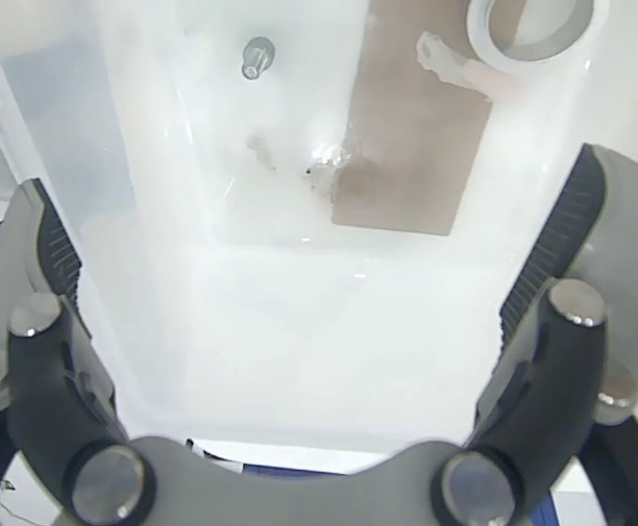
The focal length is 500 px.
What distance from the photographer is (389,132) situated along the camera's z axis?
223 mm

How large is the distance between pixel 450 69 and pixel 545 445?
0.536ft

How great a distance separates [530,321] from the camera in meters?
0.09

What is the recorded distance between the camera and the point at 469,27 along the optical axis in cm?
17.2

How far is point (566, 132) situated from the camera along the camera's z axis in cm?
22.1

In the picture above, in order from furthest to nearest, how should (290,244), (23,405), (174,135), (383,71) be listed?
1. (290,244)
2. (174,135)
3. (383,71)
4. (23,405)

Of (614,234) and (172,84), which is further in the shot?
(172,84)

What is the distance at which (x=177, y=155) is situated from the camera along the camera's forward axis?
9.23 inches

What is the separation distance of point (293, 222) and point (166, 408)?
107 millimetres

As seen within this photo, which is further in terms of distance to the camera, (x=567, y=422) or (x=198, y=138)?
(x=198, y=138)

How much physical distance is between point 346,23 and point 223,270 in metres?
0.16

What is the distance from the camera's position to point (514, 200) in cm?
25.1

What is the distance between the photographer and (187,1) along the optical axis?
0.582ft

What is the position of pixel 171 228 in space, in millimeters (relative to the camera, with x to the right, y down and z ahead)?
(-77, -18, 272)

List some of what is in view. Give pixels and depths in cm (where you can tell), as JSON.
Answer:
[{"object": "small bolt", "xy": [255, 54], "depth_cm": 18.7}, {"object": "white ring", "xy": [538, 3]}]

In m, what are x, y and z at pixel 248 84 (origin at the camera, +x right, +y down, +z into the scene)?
(-0.028, -0.076, 0.205)

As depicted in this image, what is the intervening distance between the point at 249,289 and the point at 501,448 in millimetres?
243

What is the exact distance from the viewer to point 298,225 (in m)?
0.27
